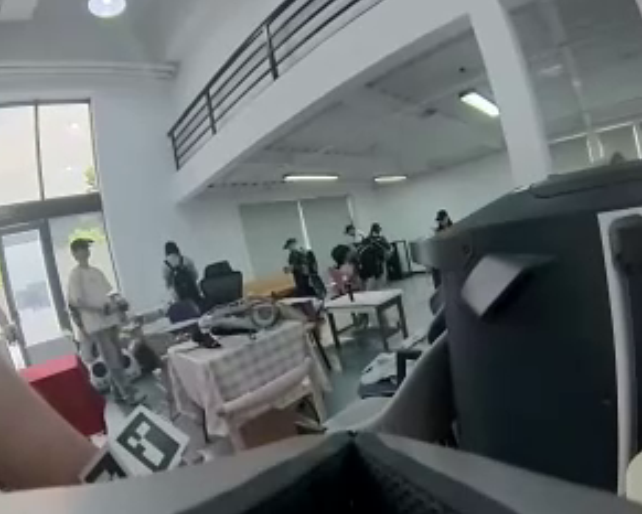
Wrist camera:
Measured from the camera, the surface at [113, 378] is 3.19 m away.
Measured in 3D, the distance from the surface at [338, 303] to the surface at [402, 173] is 2.77 m.
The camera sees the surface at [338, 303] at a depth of 3.29 m.
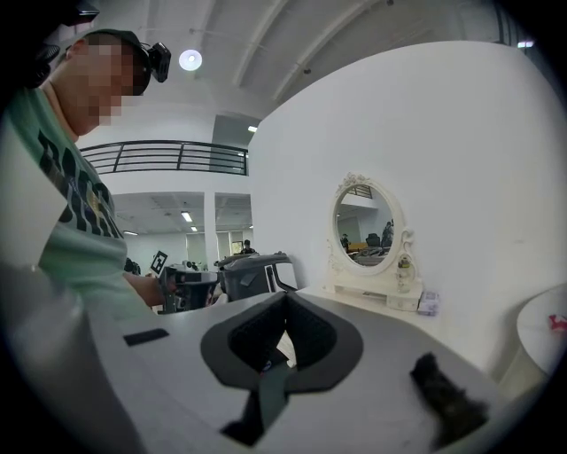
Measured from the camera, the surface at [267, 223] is 2.18 m away.
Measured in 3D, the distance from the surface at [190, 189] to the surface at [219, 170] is 0.87 m.
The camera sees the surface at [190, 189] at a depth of 2.27 m.
